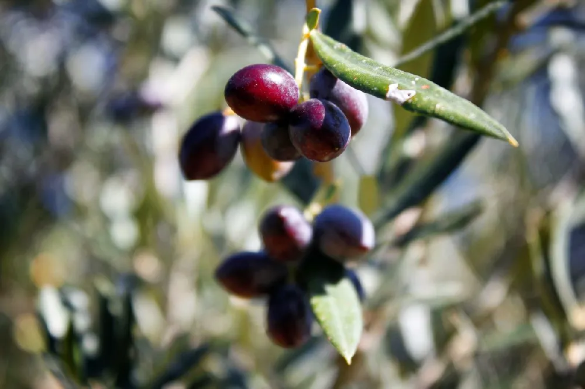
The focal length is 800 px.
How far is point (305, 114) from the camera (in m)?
0.206
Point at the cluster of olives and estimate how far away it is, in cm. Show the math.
Position in the image: (274, 123)
Edges: (181, 148), (365, 100)
Size in pixels = sqrt((365 - 181)**2 + (148 - 100)**2) = 190 px
Real size ~ 5.2 cm
Depth = focal length * real size / size in pixels = 800 * 5.2 / 190 = 21.9 cm
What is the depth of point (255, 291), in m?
0.261
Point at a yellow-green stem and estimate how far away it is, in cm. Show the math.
Position in the image: (301, 56)
Edges: (299, 89), (306, 23)
Size in pixels = sqrt((306 - 299)**2 + (89 - 23)**2) = 66 px
Real size ~ 1.8 cm
Depth = focal length * real size / size in pixels = 800 * 1.8 / 66 = 21.8 cm
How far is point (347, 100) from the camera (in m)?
0.224
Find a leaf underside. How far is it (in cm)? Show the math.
Position in the image: (336, 305)
Edges: (319, 261), (350, 363)
Size in pixels = sqrt((350 - 319)**2 + (363 - 261)**2) = 107 px
Real size ~ 3.0 cm
Depth = focal length * real size / size in pixels = 800 * 3.0 / 107 = 22.4 cm
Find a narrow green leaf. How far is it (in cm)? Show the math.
Position in the image: (403, 89)
Edges: (310, 38), (516, 142)
Size in pixels = sqrt((516 - 310)**2 + (142 - 38)**2) = 231 px
Real size ~ 5.5 cm
Depth = focal length * real size / size in pixels = 800 * 5.5 / 231 = 19.0 cm
